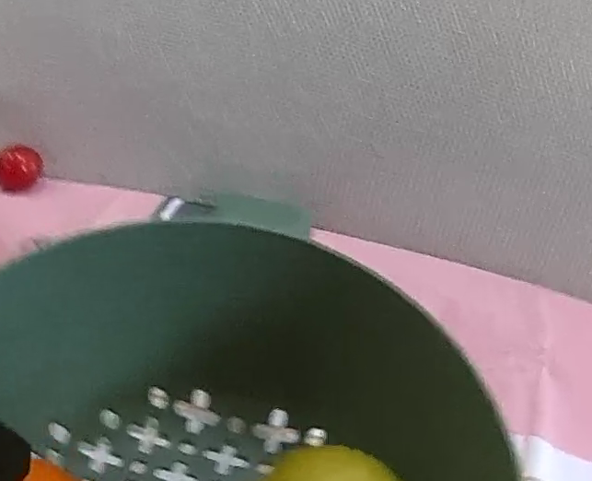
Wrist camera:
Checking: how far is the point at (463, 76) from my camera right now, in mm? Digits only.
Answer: 336
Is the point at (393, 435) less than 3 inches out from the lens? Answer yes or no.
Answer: no
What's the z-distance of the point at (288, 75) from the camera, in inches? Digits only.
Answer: 14.0
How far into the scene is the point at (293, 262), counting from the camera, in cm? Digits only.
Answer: 22.3
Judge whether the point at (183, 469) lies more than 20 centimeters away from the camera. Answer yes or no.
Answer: yes
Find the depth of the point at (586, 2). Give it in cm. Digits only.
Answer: 31.0
